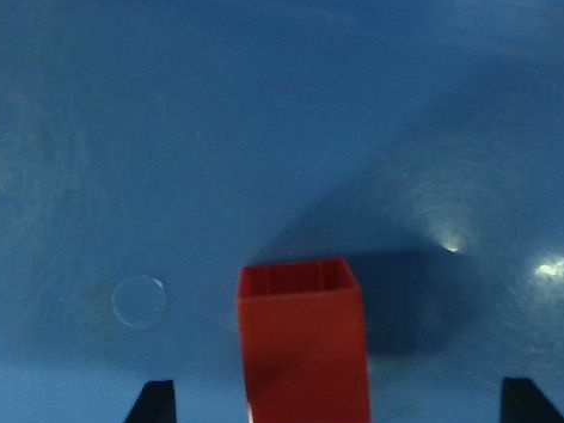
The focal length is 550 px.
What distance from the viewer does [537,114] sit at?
0.537ft

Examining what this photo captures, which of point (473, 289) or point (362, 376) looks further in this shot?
point (473, 289)

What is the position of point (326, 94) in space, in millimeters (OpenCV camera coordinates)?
(13, -34, 161)

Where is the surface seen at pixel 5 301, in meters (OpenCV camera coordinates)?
(-0.082, 0.027, 0.168)

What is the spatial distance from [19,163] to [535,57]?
0.15m

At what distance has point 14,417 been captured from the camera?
0.17 metres

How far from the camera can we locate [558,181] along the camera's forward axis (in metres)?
0.17

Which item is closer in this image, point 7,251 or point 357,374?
point 357,374

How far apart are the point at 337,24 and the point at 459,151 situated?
0.172 ft

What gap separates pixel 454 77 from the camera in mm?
161

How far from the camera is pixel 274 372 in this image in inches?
5.63

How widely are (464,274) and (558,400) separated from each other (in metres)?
0.05

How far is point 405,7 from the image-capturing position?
0.515ft

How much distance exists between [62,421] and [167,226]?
69 mm

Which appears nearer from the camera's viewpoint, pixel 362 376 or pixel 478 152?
pixel 362 376

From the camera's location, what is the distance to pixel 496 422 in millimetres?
180

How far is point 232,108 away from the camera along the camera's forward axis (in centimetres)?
16.1

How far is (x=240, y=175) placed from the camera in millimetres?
164

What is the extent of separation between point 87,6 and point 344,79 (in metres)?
0.08

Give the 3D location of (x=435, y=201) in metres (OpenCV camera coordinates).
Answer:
(0.047, -0.003, 0.167)

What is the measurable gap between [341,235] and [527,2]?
8.8 cm
